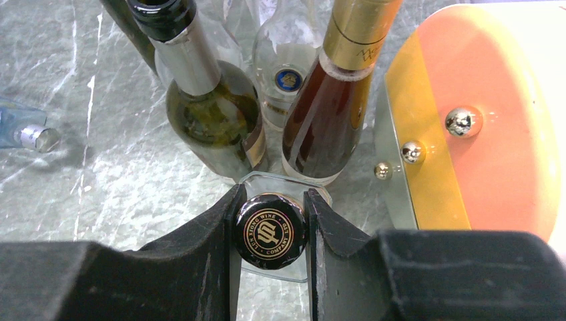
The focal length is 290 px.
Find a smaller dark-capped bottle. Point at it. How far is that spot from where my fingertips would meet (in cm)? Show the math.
Where the fingertips would meet: pixel (277, 195), depth ≈ 14.9 cm
Smaller dark-capped bottle: pixel (269, 227), depth ≈ 11.3 cm
Ahead = object depth − fingertip depth = 11.3 − 14.9 = -3.6 cm
Right of the fingertips ≈ -0.1 cm
Down from the fingertips ≈ 0.8 cm
Total distance = √(ahead² + right² + down²) = √((-3.6)² + (-0.1)² + 0.8²) = 3.7 cm
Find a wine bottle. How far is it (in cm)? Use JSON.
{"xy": [288, 43], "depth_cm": 26.0}
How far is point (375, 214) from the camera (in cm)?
39.0
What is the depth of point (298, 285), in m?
0.364
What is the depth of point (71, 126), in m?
0.418
